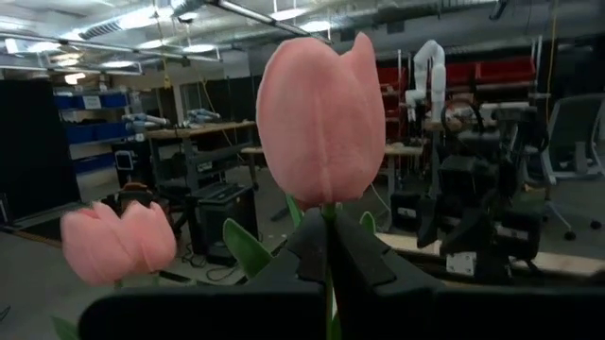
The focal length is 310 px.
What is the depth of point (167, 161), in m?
3.682
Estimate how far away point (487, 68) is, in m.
3.405
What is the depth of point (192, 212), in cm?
243.0
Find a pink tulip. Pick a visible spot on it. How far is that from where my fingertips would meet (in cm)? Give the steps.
Where the fingertips would meet: at (332, 226), depth ≈ 11.0 cm
Pink tulip: at (319, 109), depth ≈ 8.6 cm
Forward = object depth - fingertip depth = 8.6 - 11.0 = -2.4 cm
Right of the fingertips ≈ -0.6 cm
Down from the fingertips ≈ -3.7 cm
Total distance = sqrt(forward^2 + right^2 + down^2) = sqrt((-2.4)^2 + (-0.6)^2 + (-3.7)^2) = 4.5 cm
